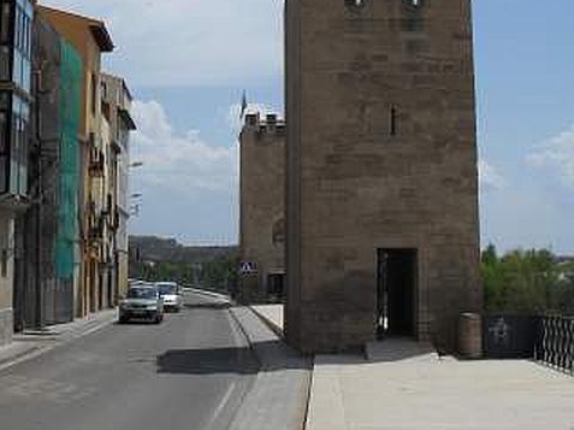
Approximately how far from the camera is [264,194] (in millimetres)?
69578

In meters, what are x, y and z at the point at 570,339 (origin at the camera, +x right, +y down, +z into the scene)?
(5.64, 2.45, 19.69)

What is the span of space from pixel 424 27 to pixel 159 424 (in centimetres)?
1538

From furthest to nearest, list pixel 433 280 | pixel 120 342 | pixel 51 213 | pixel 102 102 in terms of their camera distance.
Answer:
pixel 102 102
pixel 51 213
pixel 120 342
pixel 433 280

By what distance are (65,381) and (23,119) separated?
1124 centimetres

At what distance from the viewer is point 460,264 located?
25104 mm

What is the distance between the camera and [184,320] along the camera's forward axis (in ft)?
147

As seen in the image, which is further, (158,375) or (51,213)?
(51,213)

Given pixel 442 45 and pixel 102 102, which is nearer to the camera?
pixel 442 45

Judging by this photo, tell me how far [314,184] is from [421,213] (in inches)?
112

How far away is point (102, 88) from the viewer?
57.1 meters

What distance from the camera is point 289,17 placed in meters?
29.9

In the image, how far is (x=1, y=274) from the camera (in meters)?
27.8

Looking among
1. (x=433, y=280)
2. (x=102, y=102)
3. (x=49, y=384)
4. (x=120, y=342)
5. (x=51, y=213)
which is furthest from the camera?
(x=102, y=102)

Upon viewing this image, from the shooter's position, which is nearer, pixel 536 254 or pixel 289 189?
pixel 289 189

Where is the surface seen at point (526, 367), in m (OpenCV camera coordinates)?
(4.92, 3.14, 20.39)

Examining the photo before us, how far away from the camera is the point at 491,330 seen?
23274 millimetres

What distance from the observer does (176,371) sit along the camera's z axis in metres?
21.1

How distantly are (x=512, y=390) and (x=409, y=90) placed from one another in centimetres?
1102

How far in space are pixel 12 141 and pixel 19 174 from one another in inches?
58.5

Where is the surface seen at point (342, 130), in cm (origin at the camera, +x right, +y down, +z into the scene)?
(145, -220, 2532)

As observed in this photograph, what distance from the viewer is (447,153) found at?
25.5 metres

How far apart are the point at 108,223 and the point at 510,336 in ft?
128
